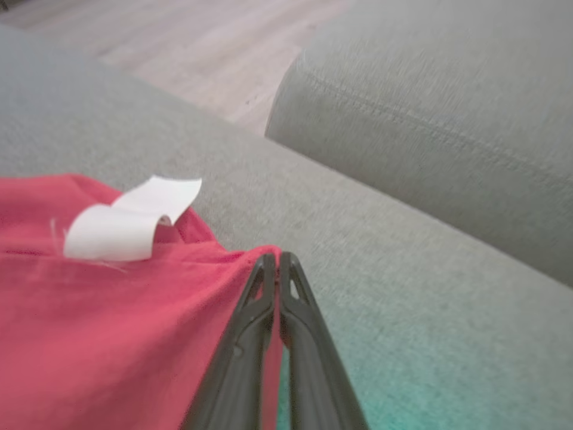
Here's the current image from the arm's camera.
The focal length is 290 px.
> Find the distance between point (388, 86) and the camera. (in metres) Roughly is fine. Leave out the unit.
0.27
> Depth of point (169, 31) from the viewer (metres)? Roughly is fine. Leave out the unit.
1.13
> Need depth of point (341, 262) from the camera. (in metres) Roughly is fine. Leave out the unit.
0.14
> Point (188, 128) is further than point (203, 206) by how much (metres)? Roughly is fine. Leave out the unit.
0.05
